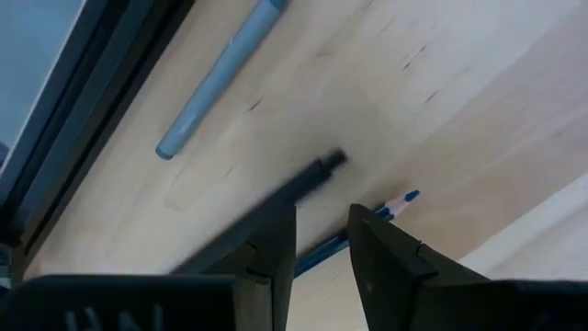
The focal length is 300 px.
Distance and direction, both horizontal and vertical, from the gripper's aim to the grey-blue crayon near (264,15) (mm)? -> 21 mm left, 70 mm up
how far ahead along the gripper direction is the grey-blue crayon
(Unit: mm) -> around 19 mm
